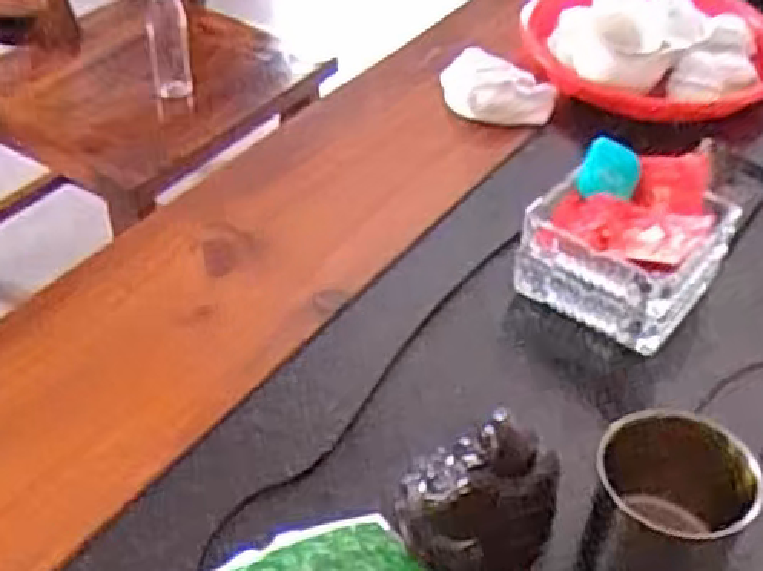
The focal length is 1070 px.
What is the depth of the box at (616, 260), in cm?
80.5
